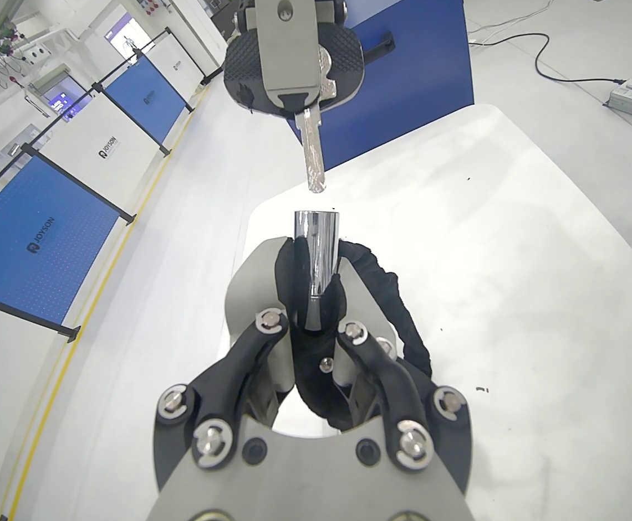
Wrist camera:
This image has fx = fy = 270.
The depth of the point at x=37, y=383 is seven feet.
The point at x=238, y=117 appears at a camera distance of eleven feet.
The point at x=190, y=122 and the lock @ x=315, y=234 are seventeen feet apart.
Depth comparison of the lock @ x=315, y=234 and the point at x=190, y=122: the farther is the point at x=190, y=122.
